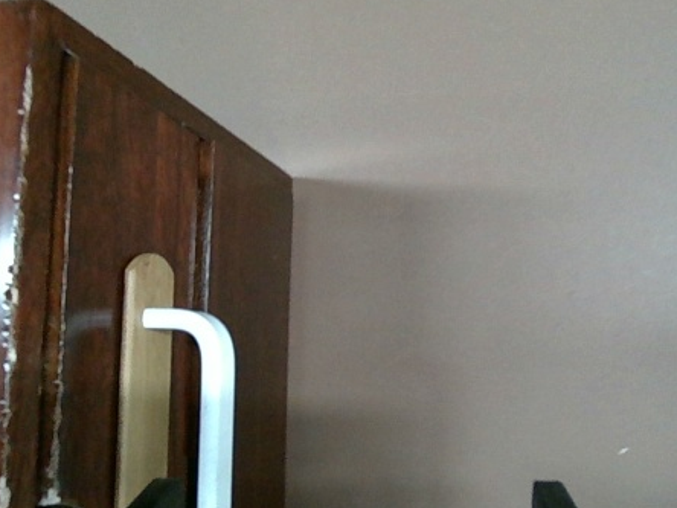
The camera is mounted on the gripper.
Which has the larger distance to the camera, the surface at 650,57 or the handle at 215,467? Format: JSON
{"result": "surface at 650,57"}
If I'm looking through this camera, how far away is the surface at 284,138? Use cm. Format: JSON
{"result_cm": 38.7}
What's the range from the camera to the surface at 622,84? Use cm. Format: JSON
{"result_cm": 32.9}
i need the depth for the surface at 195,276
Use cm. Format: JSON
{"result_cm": 25.9}
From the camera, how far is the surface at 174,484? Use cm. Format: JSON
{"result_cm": 14.7}
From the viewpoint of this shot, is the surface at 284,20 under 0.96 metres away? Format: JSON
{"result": true}
